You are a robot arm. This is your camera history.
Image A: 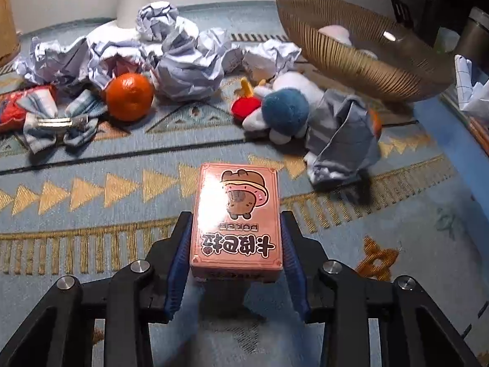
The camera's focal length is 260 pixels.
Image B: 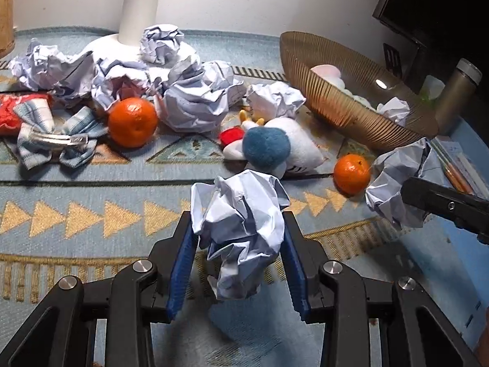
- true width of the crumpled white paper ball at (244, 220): 3.7 centimetres
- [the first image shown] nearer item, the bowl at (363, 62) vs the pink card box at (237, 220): the pink card box
